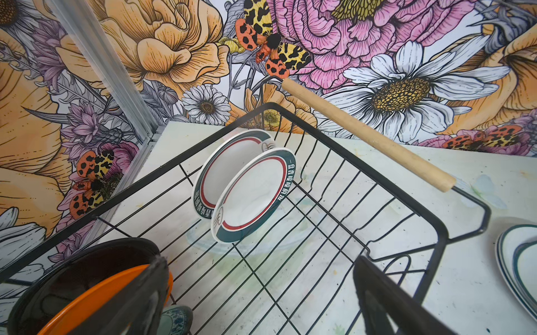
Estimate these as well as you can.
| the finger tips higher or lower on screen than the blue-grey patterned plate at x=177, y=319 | higher |
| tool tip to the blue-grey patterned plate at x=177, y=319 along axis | 7.9 centimeters |
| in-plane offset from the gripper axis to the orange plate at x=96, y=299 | 17.2 centimeters left, 12.3 centimeters down |
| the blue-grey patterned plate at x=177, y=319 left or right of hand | left |
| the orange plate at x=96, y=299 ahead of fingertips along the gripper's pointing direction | 5.7 centimeters |
